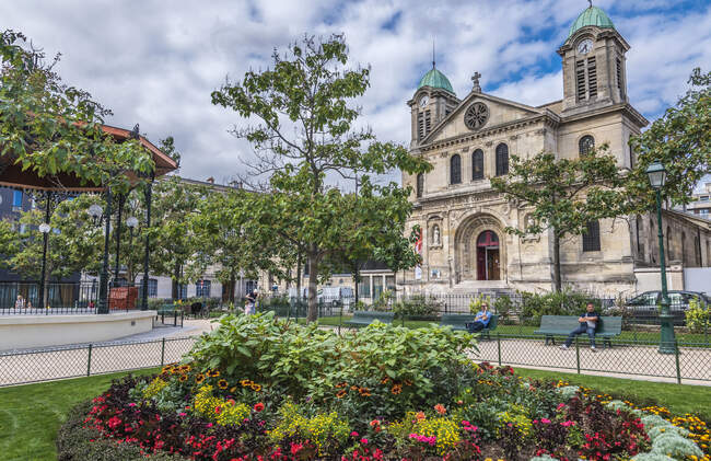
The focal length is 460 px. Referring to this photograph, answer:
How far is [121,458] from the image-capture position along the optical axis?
4.55 m

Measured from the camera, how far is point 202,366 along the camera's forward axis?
6488mm

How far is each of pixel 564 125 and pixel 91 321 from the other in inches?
1306

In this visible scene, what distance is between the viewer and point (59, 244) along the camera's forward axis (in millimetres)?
28938

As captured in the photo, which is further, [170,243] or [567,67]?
[567,67]

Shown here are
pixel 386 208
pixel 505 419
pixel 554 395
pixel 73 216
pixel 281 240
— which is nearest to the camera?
pixel 505 419

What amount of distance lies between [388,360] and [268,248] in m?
25.6

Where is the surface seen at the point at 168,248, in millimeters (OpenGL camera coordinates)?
(-11590, -1088, -28734)

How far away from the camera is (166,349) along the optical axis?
13.1m

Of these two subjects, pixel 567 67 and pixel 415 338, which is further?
pixel 567 67

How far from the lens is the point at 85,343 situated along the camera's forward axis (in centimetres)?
1396

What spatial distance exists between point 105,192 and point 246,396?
49.8ft

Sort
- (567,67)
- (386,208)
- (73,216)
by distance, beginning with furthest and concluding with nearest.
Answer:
(567,67)
(73,216)
(386,208)

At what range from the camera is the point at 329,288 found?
149ft

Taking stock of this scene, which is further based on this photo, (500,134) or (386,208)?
(500,134)

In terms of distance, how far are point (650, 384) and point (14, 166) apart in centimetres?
2002

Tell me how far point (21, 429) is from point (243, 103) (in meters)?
9.26

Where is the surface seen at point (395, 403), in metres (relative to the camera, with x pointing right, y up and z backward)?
(0.49, -2.12, -5.68)

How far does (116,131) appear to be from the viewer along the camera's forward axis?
49.2 ft

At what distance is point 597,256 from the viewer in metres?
30.7

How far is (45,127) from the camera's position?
18.5ft

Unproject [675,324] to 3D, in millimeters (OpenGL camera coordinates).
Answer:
(12812, -3767, -18516)

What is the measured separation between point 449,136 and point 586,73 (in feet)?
36.3
